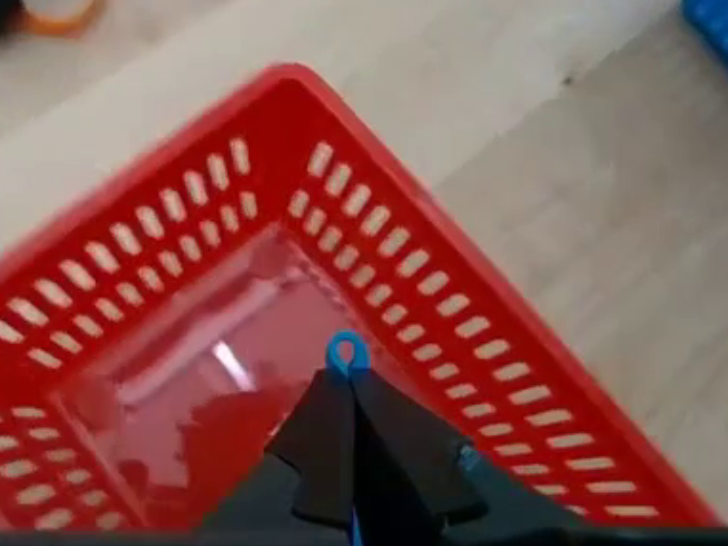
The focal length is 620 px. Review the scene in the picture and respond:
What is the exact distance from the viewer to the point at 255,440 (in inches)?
6.81

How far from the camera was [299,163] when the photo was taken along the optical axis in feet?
0.535

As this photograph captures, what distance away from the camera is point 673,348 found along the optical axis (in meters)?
0.211

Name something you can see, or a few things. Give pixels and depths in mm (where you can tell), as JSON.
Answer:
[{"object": "red basket", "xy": [146, 273], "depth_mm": 161}, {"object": "band", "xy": [344, 352]}]

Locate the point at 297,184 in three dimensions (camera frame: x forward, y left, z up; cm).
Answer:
(17.2, 1.9, 2.5)

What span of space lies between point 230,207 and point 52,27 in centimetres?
9.1

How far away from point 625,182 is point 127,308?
0.168m

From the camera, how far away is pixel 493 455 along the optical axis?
182mm

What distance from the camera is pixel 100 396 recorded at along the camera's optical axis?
0.166 meters

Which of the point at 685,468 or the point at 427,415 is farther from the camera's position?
the point at 685,468

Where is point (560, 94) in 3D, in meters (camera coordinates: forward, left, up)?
(0.226, -0.067, 0.062)

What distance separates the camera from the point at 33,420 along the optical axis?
149 mm

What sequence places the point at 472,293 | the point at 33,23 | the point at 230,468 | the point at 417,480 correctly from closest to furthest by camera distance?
the point at 417,480, the point at 472,293, the point at 230,468, the point at 33,23

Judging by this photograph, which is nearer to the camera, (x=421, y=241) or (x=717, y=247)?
(x=421, y=241)

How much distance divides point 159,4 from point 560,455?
0.185 meters

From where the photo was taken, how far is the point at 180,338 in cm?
17.5

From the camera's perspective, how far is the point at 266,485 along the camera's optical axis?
0.063 m

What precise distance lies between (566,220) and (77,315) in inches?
6.13
